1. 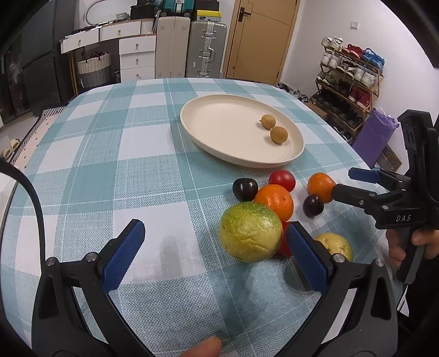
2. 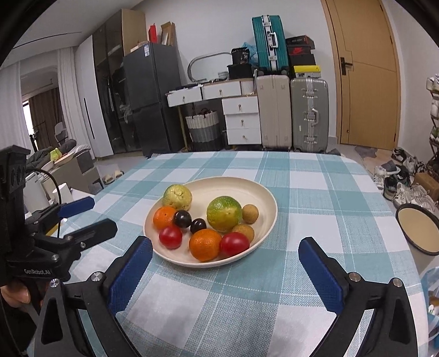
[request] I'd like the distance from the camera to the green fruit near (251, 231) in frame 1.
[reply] roughly 122 millimetres
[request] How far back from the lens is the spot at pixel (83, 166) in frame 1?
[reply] roughly 200 millimetres
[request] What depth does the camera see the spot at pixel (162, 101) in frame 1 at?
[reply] roughly 362 millimetres
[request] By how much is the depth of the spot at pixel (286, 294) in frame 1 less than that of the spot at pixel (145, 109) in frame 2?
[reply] 2096 millimetres
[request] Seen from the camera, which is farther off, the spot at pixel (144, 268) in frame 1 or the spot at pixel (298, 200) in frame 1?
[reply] the spot at pixel (298, 200) in frame 1
